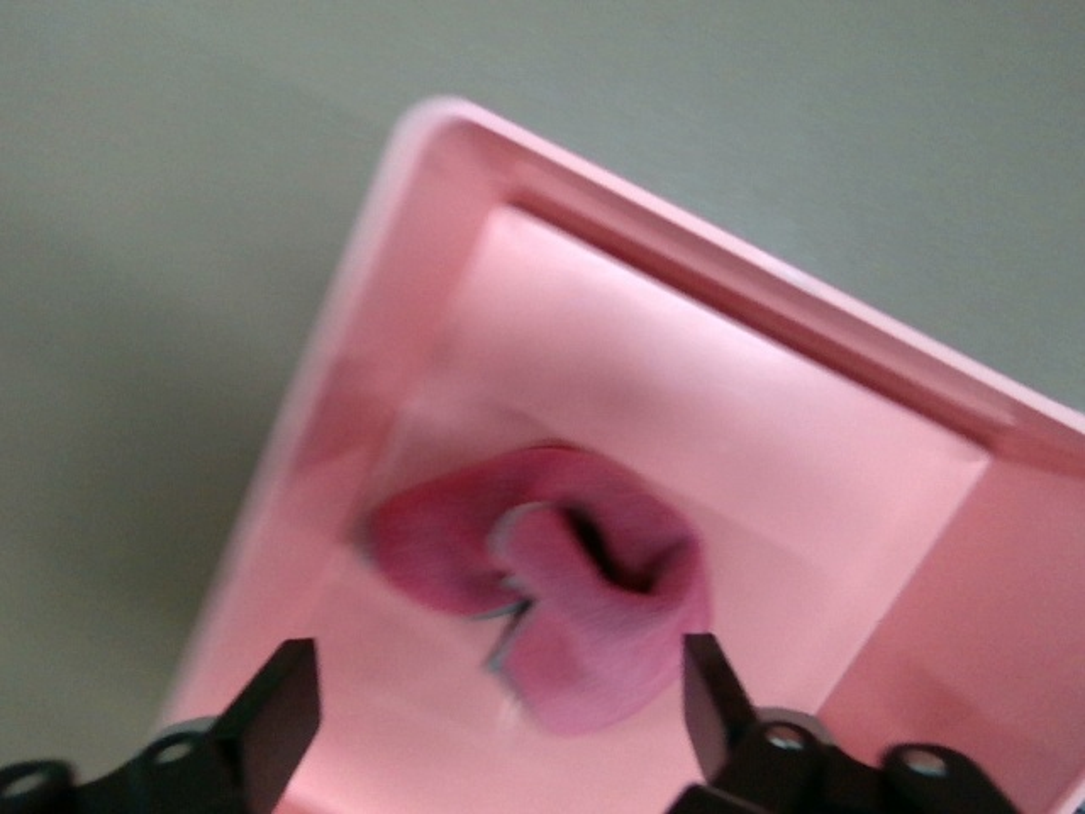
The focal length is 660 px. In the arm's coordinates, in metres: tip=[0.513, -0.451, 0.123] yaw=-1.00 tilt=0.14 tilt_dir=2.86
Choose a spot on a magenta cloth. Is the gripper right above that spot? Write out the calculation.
Magenta cloth: pixel (548, 535)
Spot straight below the gripper: (539, 520)
Error right in the image: about 0.003 m
Error up in the image: about -0.005 m
Image right, in the arm's axes = (cos(yaw), sin(yaw)) = (cos(-1.00), sin(-1.00)) = (0.540, -0.841)
Image up, in the arm's axes = (-sin(yaw), cos(yaw)) = (0.841, 0.540)
Move = error right * image right + error up * image up = 0.003 * (0.540, -0.841) + (-0.005) * (0.841, 0.540) = (-0.003, -0.005) m
Goal = tip + move = (0.513, -0.451) + (-0.003, -0.005) = (0.510, -0.456) m
Distance to move = sqrt((-0.003)^2 + (-0.005)^2) = 0.006 m
Lined up (within 0.02 m)? 0.006 < 0.02, so yes
